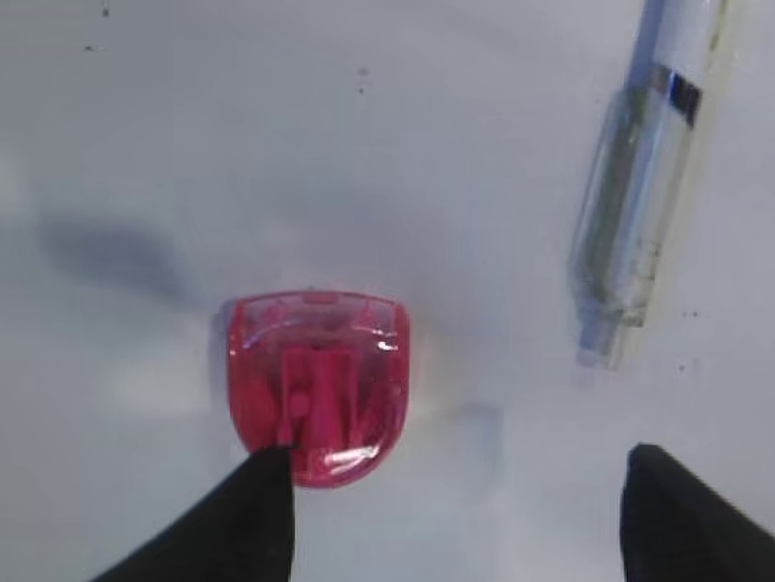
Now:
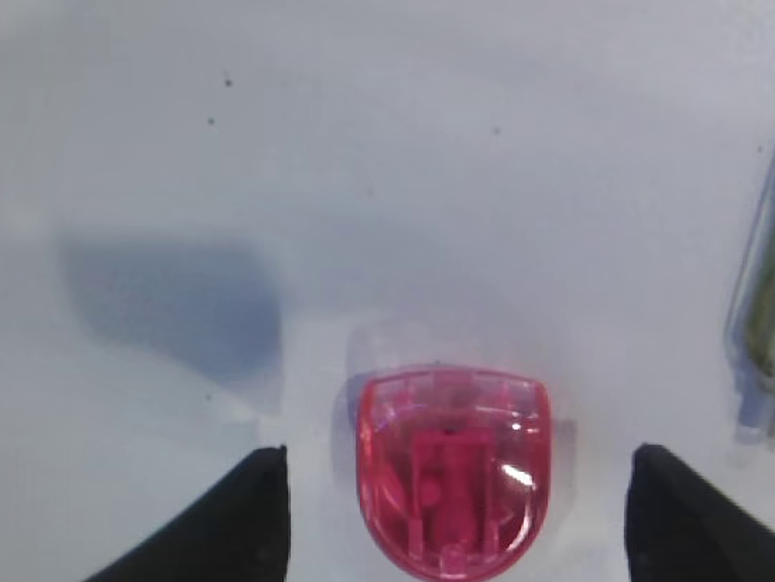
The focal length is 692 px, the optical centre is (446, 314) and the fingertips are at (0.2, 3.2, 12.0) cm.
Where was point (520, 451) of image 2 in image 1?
[382, 364]
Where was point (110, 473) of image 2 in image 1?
out of view
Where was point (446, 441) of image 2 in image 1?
[314, 355]
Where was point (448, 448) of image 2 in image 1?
[316, 362]
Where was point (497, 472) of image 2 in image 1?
[361, 383]
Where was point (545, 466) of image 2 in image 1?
[405, 379]
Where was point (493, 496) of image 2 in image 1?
[358, 405]
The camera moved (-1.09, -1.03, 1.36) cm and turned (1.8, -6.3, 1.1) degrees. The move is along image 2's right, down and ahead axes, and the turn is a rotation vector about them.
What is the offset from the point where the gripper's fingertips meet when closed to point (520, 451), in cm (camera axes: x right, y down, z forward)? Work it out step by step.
Same point in image 1: (382, 364)
Lens distortion: small
Without the rotation = (382, 364) rotated by (-1.8, 6.3, -1.1) degrees = (459, 386)
Disparity in y = 386 - 451 = -65 px
Pixels from centre = 386 - 314 = 72 px
Depth = (focal length · move down - pixels from centre · move ahead) / disparity = (692 · (-1.03) - 72 · 1.36) / (-65) = (-712.76 - 97.92) / (-65) = -810.68 / (-65) = 12.5 cm
Right of the camera = (x - centre x) · depth / focal length = (520 - 446) · 12.5 / 692 = 1.3 cm
Down from the camera = (y - centre y) · depth / focal length = (451 - 314) · 12.5 / 692 = 2.5 cm
From the fingertips = (right, down, depth) - fingertips = (1.3, 2.5, 12.5) - (0.2, 3.2, 12.0) = (1.1, -0.7, 0.5) cm
Would closing now pinch that exact spot? maybe
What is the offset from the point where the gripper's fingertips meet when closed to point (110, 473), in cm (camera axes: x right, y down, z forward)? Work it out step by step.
Same point in image 1: out of view, so can't triangulate
Estimated depth ≈ 14.6 cm
Right of the camera = (x - centre x) · depth / focal length = (110 - 446) · 14.6 / 692 = -7.1 cm
Down from the camera = (y - centre y) · depth / focal length = (473 - 314) · 14.6 / 692 = 3.4 cm
From the fingertips = (right, down, depth) - fingertips = (-7.1, 3.4, 14.6) - (0.2, 3.2, 12.0) = (-7.3, 0.2, 2.6) cm
Would closing now pinch that exact spot? no
